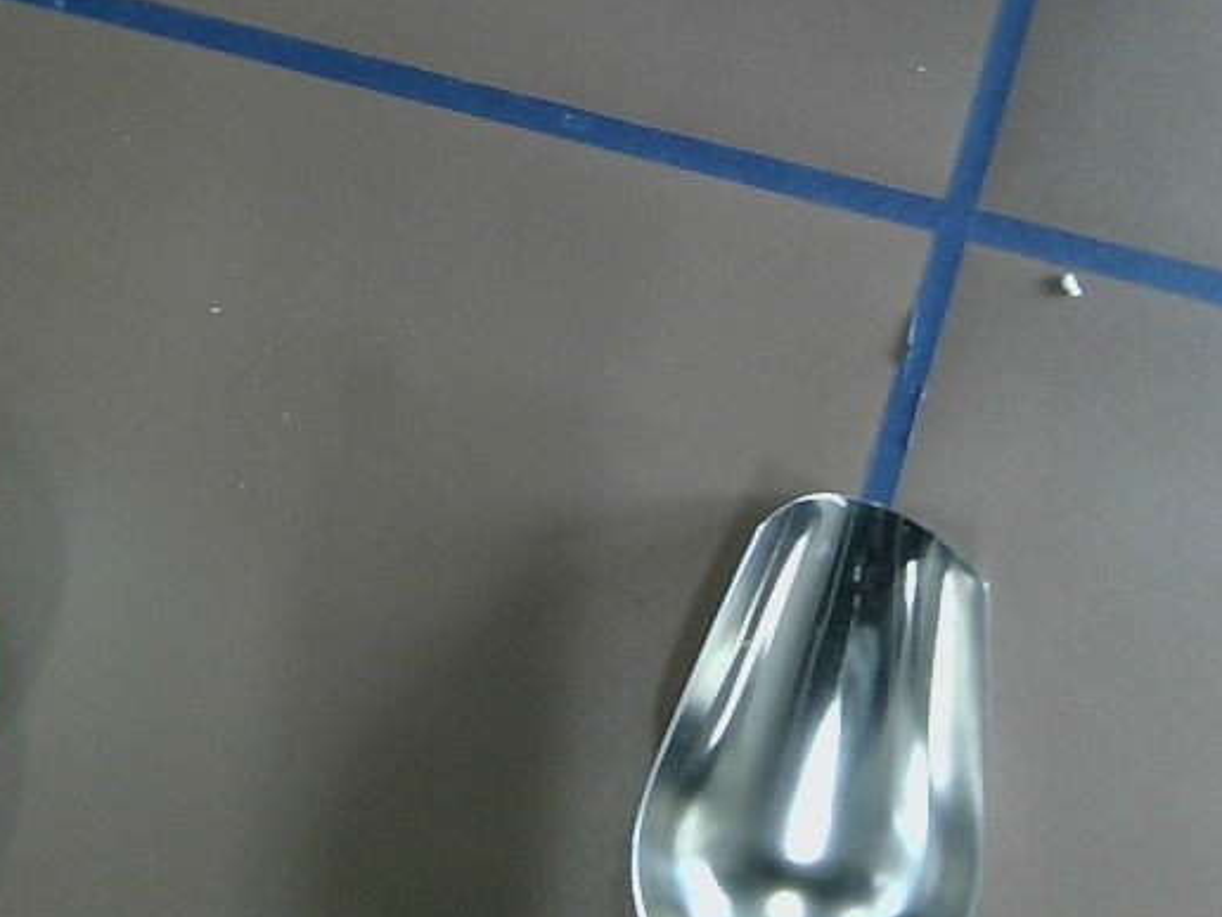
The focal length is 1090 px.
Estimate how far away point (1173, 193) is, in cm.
33.1
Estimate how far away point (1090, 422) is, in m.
0.334
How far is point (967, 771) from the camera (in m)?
0.322
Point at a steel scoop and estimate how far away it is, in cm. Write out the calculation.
Pixel: (808, 825)
Edges: (666, 736), (983, 741)
Span in pixels = sqrt((983 - 666)^2 + (741 - 736)^2) = 317 px
True span: about 9.4 cm
Distance from the camera = focal length * true span / span in pixels = 1090 * 9.4 / 317 = 32.3 cm
